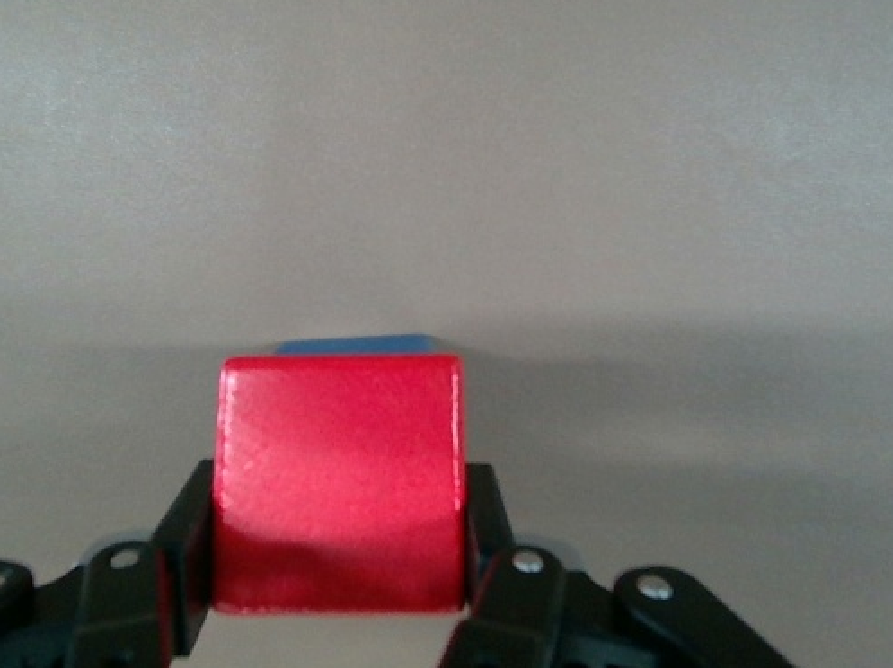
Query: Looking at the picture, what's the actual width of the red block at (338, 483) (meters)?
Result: In reality, the red block at (338, 483) is 0.049 meters wide.
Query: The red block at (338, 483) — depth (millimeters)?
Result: From the viewpoint of this photo, the red block at (338, 483) is 134 millimeters away.
